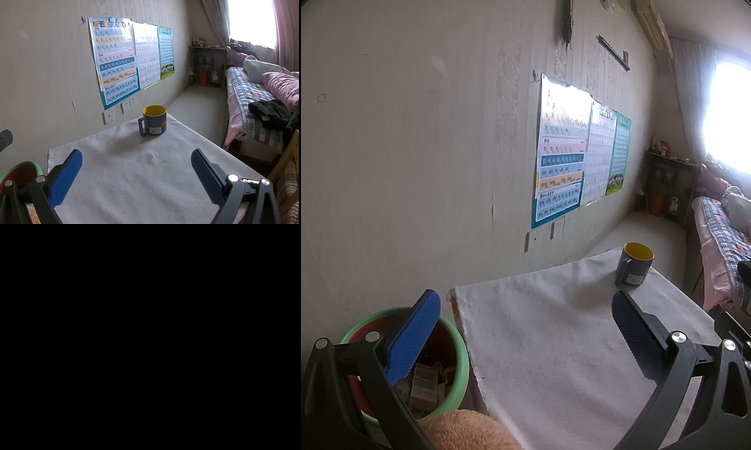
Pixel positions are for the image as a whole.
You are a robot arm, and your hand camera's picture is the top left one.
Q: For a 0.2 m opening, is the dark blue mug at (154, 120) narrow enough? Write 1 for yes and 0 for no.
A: 1
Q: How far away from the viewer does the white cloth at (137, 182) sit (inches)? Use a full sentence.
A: Along the camera's viewing axis, the white cloth at (137, 182) is 12.2 in out.
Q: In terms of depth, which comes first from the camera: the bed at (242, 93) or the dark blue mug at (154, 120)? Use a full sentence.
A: Looking at the bed at (242, 93) and the dark blue mug at (154, 120), the camera sits closer to the dark blue mug.
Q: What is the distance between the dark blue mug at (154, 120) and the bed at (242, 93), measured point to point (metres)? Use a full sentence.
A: The straight-line distance between the dark blue mug at (154, 120) and the bed at (242, 93) is 0.616 m.
